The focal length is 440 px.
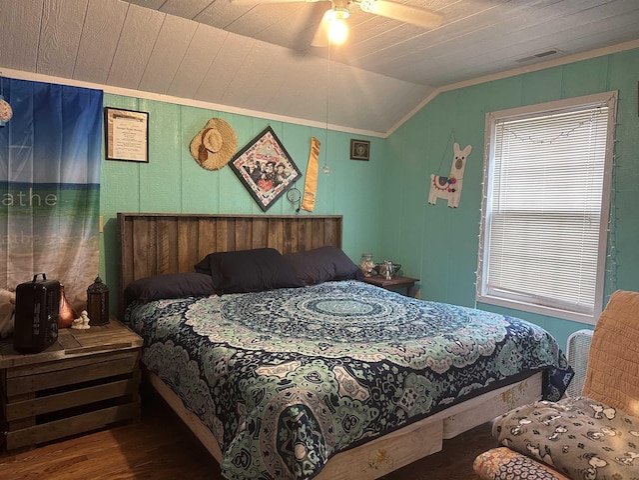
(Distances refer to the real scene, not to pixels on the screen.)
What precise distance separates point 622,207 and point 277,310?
7.63 ft

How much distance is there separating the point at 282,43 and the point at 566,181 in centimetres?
223

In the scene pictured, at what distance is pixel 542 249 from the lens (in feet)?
10.9

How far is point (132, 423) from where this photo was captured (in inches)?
102

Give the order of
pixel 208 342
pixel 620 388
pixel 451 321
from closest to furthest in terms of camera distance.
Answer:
1. pixel 620 388
2. pixel 208 342
3. pixel 451 321

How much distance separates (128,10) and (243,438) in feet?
7.69

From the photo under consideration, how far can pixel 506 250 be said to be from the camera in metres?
3.55

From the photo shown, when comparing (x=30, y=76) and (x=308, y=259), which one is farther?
(x=308, y=259)

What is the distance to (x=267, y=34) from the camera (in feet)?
9.32

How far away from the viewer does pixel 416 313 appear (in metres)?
2.66

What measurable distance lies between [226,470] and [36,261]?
78.8 inches

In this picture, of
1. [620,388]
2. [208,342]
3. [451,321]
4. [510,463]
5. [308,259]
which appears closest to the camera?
[510,463]

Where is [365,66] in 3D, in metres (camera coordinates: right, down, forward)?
(0.36, -1.35, 3.45)

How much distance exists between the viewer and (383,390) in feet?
5.85

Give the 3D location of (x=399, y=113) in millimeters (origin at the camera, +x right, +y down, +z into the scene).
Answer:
(777, -1220, 4266)

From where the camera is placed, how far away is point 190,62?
3.00m

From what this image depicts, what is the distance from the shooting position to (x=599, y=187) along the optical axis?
2.98m

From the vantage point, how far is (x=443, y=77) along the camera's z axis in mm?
3680

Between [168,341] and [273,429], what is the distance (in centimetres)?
104

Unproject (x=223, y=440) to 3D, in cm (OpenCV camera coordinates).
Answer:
(-38, 79, 174)

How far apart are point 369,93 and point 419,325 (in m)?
2.29

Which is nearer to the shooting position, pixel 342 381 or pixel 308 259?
pixel 342 381

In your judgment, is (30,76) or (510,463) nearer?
(510,463)
